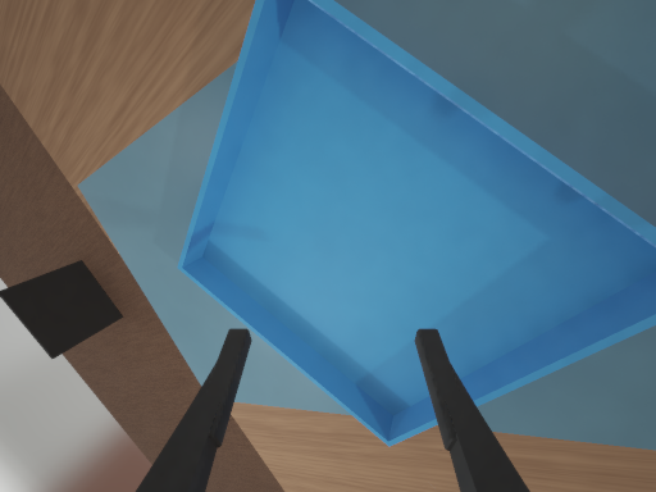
depth of pixel 524,213:
13 centimetres
fingertip proximity pixel 249,115 or the tray at pixel 401,226:
The tray at pixel 401,226
hand lateral shift for pixel 315,86:
Left 1 centimetre
axial distance tip to pixel 315,86:
10 centimetres
pixel 524,213 lateral side relative to the gripper:
Right
